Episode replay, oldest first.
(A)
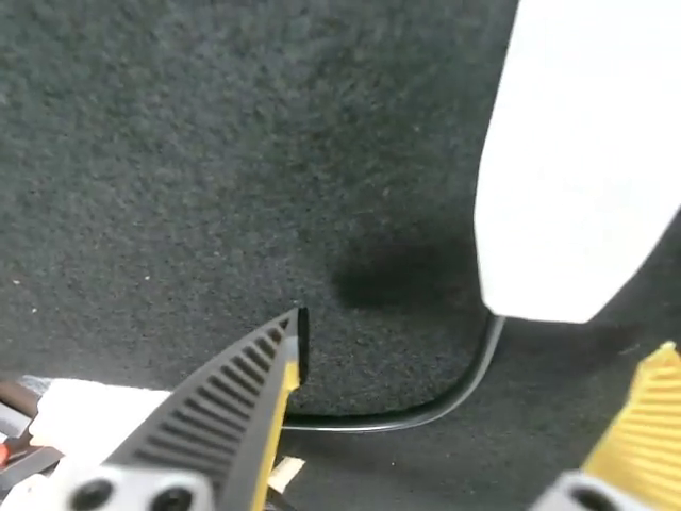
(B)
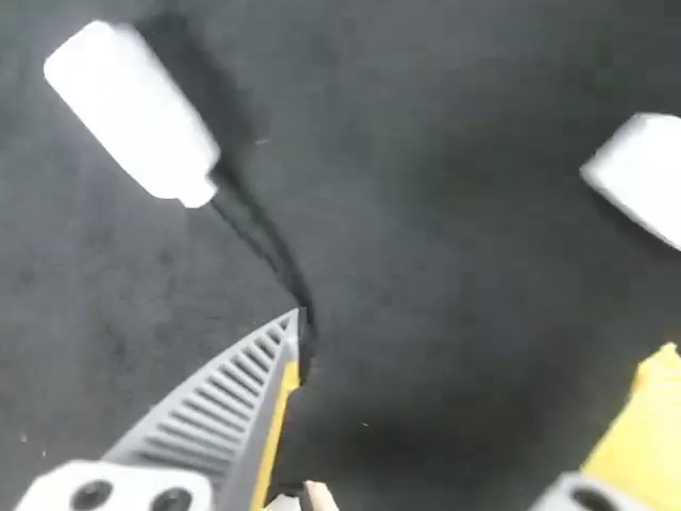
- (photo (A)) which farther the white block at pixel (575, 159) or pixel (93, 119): pixel (93, 119)
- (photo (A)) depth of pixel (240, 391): 9cm
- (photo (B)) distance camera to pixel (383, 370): 21cm
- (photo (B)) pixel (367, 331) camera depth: 20cm
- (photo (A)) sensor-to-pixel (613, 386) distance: 13cm
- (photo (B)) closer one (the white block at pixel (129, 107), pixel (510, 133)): the white block at pixel (129, 107)
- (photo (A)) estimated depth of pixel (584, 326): 12cm
